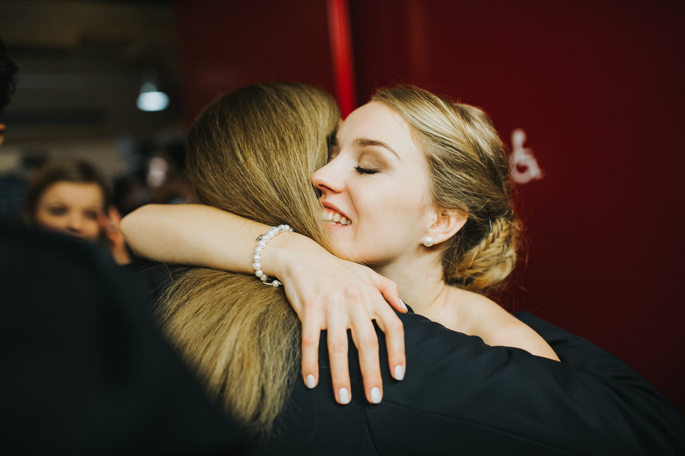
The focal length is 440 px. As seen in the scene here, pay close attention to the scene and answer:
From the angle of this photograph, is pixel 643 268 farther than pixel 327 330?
Yes

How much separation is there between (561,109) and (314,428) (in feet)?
3.92

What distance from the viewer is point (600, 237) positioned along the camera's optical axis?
53.2 inches

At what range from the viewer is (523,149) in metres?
1.50

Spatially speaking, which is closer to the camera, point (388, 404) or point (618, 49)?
point (388, 404)

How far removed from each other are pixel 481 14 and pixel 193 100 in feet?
7.91

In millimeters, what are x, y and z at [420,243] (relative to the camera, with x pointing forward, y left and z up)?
(1274, -228, -44)

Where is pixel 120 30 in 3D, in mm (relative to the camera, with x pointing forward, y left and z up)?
(6152, 3136, 2798)

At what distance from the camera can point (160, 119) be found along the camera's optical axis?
9.04m

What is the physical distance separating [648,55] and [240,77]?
7.00 feet

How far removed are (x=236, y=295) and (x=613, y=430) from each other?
77cm

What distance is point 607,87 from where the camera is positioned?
125 cm

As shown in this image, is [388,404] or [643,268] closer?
[388,404]

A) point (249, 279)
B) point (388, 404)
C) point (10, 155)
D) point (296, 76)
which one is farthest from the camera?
point (10, 155)

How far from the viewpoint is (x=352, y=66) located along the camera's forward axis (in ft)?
6.85

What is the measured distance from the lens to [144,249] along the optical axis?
124cm

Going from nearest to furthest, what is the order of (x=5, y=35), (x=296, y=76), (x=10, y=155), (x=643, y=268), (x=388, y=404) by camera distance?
(x=388, y=404) → (x=643, y=268) → (x=296, y=76) → (x=5, y=35) → (x=10, y=155)

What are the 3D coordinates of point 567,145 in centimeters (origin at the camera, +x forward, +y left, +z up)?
(137, -71, 26)

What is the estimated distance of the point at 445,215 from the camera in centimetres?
126

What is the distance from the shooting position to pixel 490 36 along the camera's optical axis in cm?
151

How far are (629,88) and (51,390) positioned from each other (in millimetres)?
1443

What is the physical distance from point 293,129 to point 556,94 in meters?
0.83

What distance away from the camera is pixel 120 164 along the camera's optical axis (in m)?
9.27
